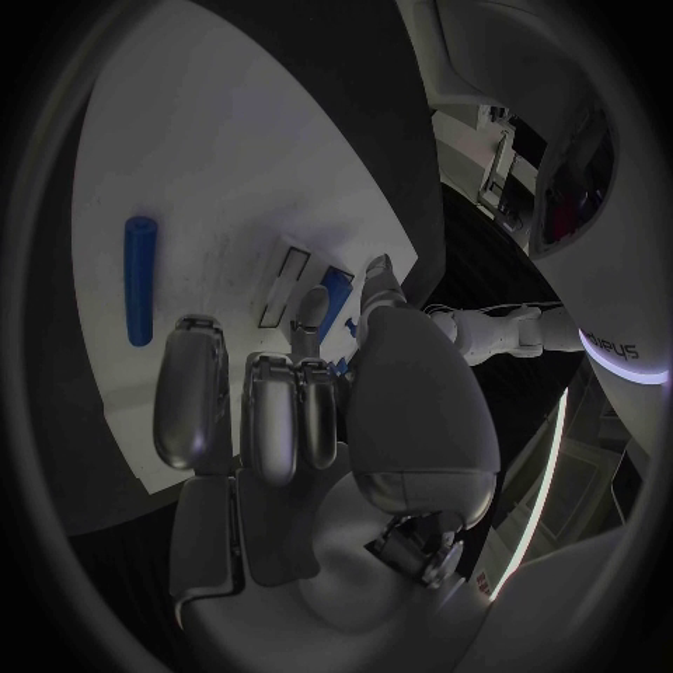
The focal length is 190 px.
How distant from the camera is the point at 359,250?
0.596 feet

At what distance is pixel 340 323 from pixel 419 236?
6.92 inches

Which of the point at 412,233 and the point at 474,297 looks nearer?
the point at 412,233

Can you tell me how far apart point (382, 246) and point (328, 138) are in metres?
0.129

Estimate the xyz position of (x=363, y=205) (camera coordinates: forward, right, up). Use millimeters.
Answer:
(146, 28, 89)

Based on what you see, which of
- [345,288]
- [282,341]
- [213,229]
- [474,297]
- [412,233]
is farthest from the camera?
[474,297]

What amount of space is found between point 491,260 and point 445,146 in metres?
0.682

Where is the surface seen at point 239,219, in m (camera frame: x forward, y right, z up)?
(0.089, -0.050, 0.051)

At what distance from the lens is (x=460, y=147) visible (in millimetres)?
808

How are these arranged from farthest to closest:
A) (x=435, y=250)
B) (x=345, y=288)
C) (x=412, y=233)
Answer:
(x=435, y=250), (x=412, y=233), (x=345, y=288)

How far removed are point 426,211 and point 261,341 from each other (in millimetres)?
263

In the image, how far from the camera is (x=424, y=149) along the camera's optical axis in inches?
5.86

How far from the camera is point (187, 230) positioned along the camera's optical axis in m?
0.072

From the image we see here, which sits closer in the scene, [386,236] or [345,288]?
[345,288]

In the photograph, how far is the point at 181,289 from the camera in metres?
0.086

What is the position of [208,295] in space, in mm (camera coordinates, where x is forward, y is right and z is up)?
(102, -76, 20)

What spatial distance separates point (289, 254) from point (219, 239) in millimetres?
49

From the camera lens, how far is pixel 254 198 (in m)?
0.087

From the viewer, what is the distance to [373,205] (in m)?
0.154

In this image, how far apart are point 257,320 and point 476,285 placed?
1.430 m

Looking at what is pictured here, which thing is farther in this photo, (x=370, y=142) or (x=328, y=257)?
(x=328, y=257)

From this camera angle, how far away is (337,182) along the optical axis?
0.116m

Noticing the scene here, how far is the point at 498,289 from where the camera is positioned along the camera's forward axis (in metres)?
0.973
